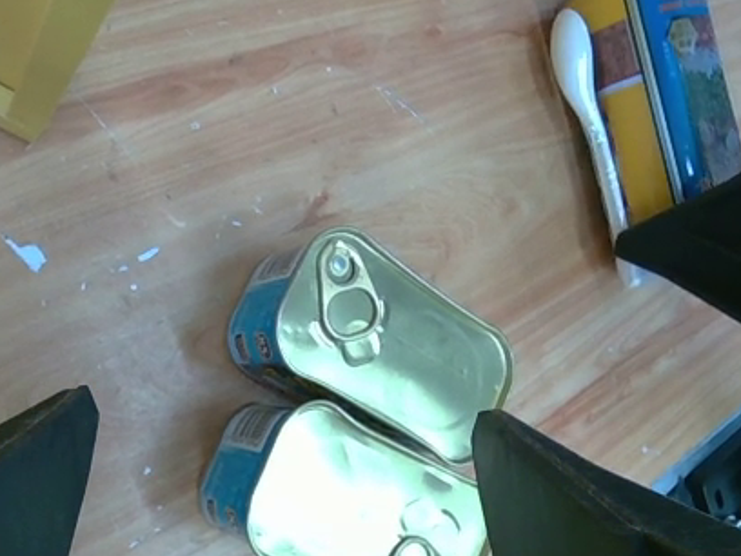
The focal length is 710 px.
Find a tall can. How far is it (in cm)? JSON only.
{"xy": [663, 97], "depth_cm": 31.8}
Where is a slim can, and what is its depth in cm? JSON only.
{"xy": [340, 506], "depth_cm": 23.7}
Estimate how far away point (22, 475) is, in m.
0.110
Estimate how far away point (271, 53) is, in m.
0.290
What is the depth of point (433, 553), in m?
0.253
